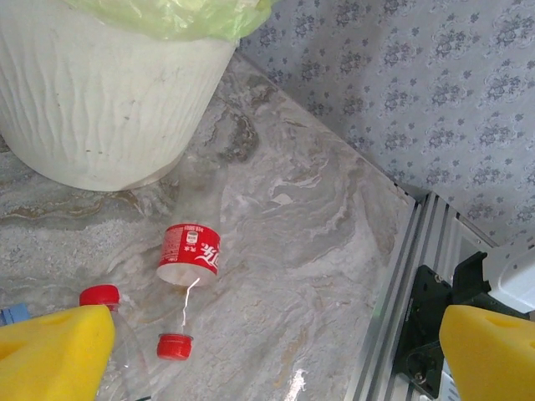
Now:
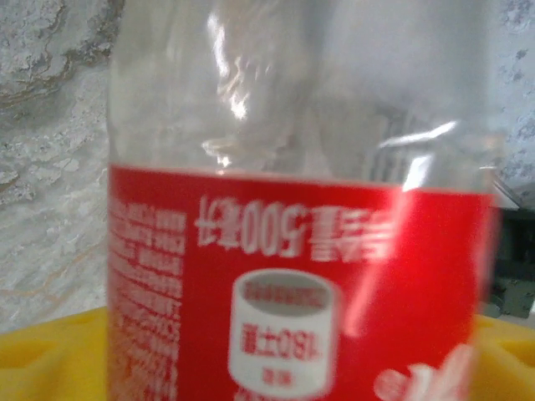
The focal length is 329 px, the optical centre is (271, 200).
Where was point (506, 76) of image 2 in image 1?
[500, 175]
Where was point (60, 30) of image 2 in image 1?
[214, 141]
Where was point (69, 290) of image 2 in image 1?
[224, 290]
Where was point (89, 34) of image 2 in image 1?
[228, 144]
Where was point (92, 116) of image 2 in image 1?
[232, 191]
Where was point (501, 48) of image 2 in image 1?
[493, 156]
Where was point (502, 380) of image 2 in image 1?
on the gripper
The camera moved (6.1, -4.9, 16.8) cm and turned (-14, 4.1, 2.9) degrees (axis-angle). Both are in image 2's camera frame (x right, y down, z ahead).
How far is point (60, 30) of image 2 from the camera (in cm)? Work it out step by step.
In image 1: (214, 141)
Lens distortion: small
With the camera's turn undone = (214, 141) rotated by (14, -4.1, -2.9) degrees = (178, 55)
Parallax in x = 178 - 60 = 118 px
Pixels from centre = 178 - 271 = -93 px
Depth = (focal length * move right - pixels from centre * move ahead) / parallax = (329 * 6.1 - (-93) * 16.8) / 118 = (2006.9 - (-1562.4)) / 118 = 3569.3 / 118 = 30.2 cm
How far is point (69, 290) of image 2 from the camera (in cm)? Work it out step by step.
In image 1: (224, 290)
Lens distortion: small
With the camera's turn undone = (224, 290) rotated by (14, -4.1, -2.9) degrees = (204, 211)
Parallax in x = 204 - 69 = 135 px
Pixels from centre = 204 - 271 = -67 px
Depth = (focal length * move right - pixels from centre * move ahead) / parallax = (329 * 6.1 - (-67) * 16.8) / 135 = (2006.9 - (-1125.6)) / 135 = 3132.5 / 135 = 23.2 cm
